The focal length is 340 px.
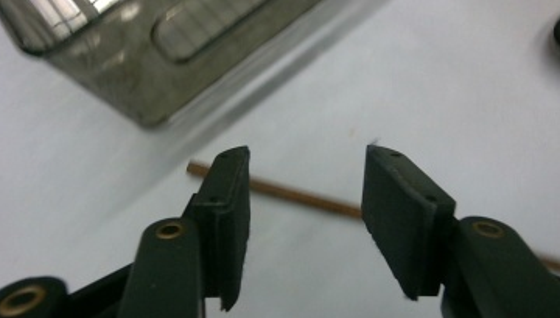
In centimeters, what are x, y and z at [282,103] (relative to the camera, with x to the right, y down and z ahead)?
(0.1, -2.9, 17.4)

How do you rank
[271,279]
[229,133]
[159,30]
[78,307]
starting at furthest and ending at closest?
[229,133] → [271,279] → [159,30] → [78,307]

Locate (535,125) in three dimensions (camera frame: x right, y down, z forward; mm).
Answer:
(121, -16, 157)

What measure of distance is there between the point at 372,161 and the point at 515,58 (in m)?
0.13

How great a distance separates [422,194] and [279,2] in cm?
12.5

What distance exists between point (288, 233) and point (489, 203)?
0.298 ft

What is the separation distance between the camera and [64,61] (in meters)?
0.11

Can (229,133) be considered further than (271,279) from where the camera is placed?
Yes

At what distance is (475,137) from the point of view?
0.521 feet

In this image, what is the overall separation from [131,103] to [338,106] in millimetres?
98

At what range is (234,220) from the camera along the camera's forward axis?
7.5 centimetres

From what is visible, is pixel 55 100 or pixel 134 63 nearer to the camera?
pixel 134 63

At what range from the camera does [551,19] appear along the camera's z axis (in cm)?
17.1

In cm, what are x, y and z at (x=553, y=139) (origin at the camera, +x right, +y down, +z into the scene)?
(12.7, -0.9, 15.5)

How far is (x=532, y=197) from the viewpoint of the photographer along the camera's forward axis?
0.489 ft

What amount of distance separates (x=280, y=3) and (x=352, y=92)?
56mm

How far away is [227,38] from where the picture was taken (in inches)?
6.12

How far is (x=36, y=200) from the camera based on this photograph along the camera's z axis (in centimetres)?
17.3

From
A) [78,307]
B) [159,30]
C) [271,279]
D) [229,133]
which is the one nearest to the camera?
[78,307]

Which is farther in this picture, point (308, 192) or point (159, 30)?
point (308, 192)

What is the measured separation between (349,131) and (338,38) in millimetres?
54

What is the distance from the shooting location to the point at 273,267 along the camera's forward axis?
15.2 cm

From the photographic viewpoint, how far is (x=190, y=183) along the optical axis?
0.17 metres
